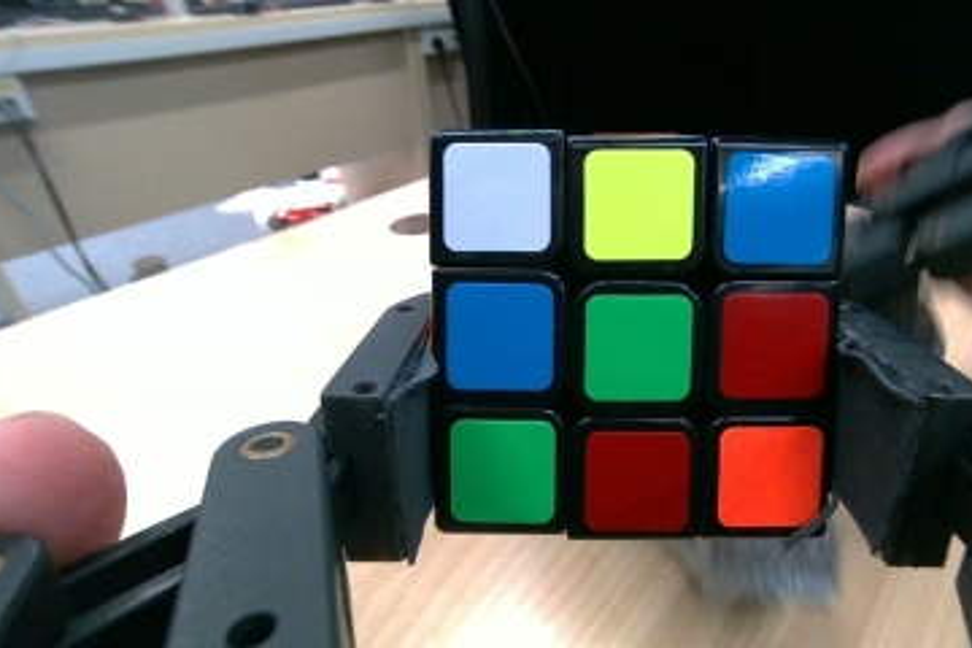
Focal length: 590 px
the scrambled colour cube physical width:
2.4 inches.
the scrambled colour cube observed depth:
3.5 inches.
